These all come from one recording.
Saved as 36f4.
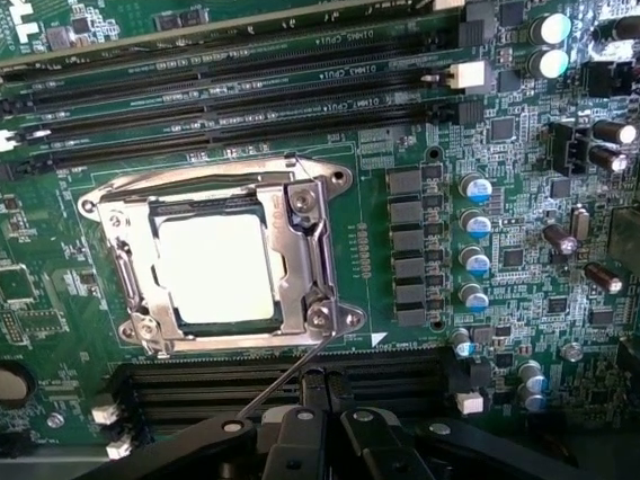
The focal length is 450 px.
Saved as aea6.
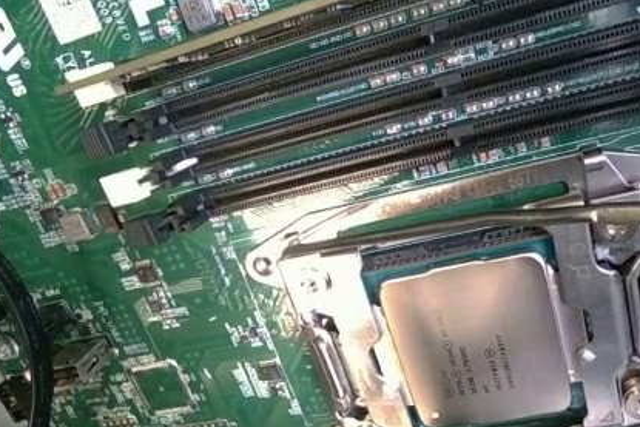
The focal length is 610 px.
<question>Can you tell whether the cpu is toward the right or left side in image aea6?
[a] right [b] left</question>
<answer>[a]</answer>
